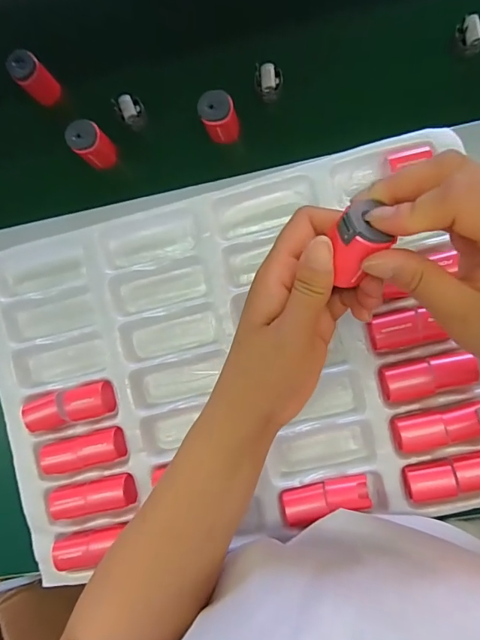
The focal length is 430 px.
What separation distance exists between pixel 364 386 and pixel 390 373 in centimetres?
2.6

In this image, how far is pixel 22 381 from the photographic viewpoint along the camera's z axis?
1.359ft

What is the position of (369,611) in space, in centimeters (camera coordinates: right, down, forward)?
(6.6, 15.0, 20.2)

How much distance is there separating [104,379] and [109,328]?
0.047 metres

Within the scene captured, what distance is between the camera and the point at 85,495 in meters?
0.384

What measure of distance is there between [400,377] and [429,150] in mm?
192

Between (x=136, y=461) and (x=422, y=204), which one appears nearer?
(x=422, y=204)

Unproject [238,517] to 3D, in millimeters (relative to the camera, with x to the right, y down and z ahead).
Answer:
(-1, 140, 288)

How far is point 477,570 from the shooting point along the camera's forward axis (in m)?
0.223

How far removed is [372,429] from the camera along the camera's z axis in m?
0.355

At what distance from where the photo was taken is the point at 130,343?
40.8 centimetres

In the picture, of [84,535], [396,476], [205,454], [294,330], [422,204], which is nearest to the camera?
[422,204]

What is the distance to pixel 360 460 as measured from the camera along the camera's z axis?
36.4 centimetres

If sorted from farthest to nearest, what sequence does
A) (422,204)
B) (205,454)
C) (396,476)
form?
(396,476)
(205,454)
(422,204)

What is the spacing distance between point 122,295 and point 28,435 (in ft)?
0.521

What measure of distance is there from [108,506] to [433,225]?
35.0cm

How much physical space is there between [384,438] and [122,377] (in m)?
0.242

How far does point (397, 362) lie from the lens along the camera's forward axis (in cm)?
35.1

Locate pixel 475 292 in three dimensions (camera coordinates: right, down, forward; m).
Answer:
(0.119, -0.012, 0.209)

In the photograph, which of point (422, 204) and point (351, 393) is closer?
point (422, 204)

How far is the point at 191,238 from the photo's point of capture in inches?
15.99

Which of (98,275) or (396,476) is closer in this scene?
(396,476)

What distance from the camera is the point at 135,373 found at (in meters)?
0.395
